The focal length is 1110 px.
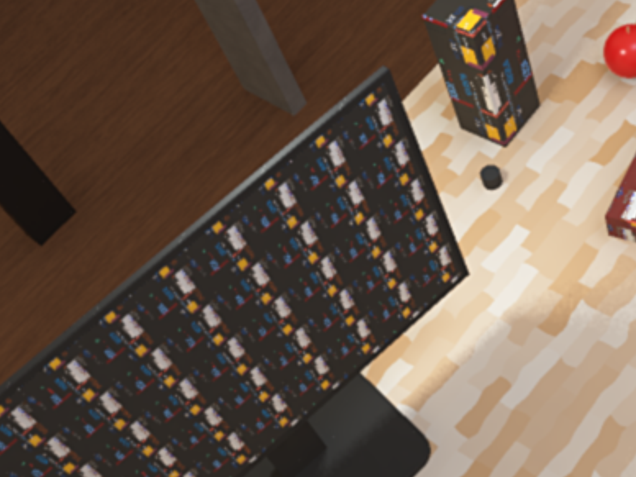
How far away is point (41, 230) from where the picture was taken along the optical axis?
277.8 centimetres

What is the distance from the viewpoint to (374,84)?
0.902 meters

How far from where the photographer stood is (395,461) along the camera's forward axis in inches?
44.70

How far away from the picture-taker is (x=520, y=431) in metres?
1.120

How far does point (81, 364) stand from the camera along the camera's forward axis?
0.872m

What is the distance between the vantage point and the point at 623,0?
4.639 ft

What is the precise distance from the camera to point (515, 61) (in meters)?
1.275

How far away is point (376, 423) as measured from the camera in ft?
3.833

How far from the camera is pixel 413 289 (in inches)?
42.99

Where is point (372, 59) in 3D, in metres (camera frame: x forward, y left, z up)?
(2.805, -0.139, 0.451)

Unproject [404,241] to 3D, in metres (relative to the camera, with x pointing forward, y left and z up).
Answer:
(1.040, -0.081, -0.003)

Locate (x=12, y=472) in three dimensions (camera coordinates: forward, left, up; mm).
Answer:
(891, 245, -188)
